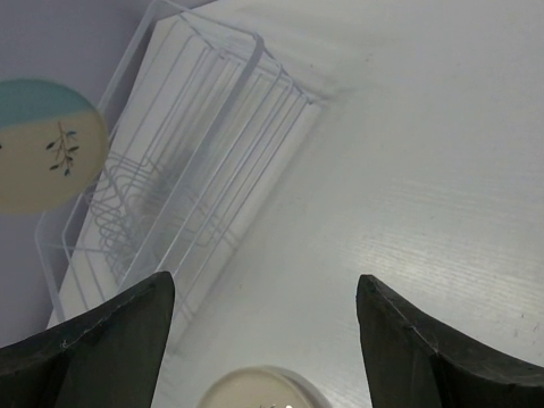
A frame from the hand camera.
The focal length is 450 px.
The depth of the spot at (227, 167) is 23.2 inches.
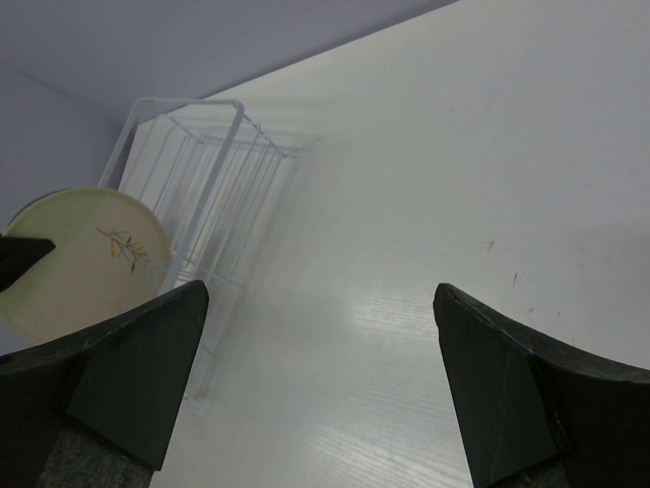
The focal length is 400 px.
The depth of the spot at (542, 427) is 2.8 inches.
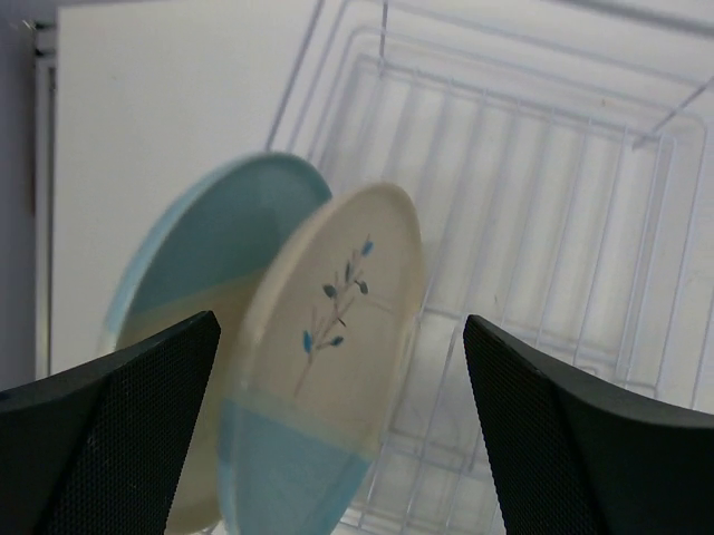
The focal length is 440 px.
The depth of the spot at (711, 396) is 13.4 inches.
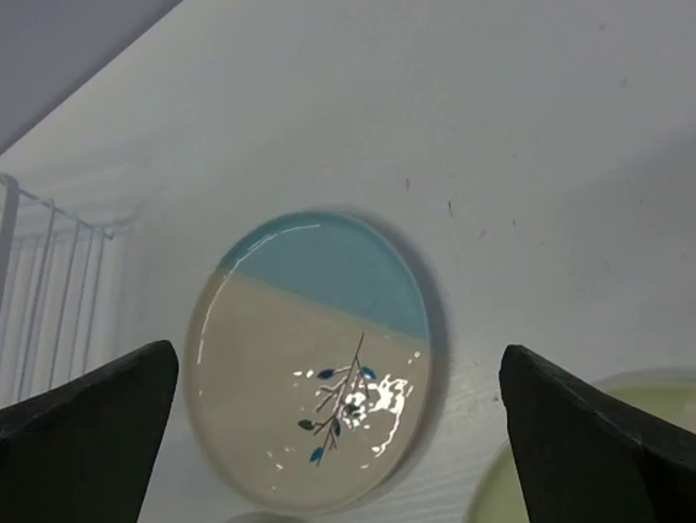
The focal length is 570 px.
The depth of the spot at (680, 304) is 11.4 inches.
